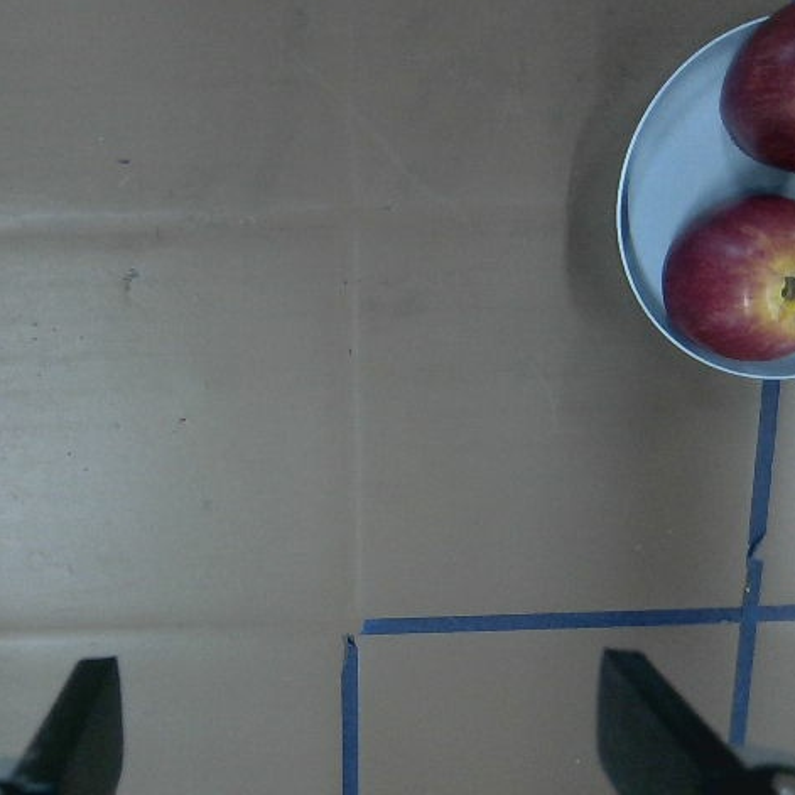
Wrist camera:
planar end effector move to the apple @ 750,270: right by 19.4 centimeters / up by 9.4 centimeters
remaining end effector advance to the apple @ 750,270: 20.4 centimeters
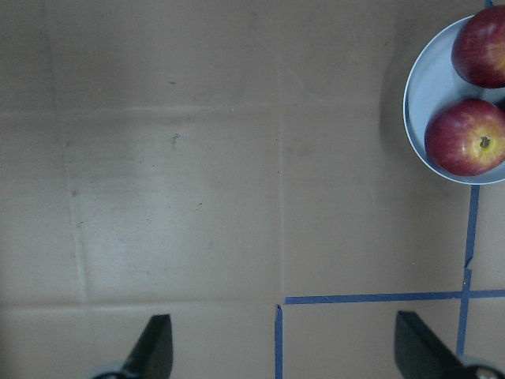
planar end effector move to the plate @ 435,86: right by 18.9 centimeters / up by 15.0 centimeters
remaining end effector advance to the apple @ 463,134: 20.4 centimeters
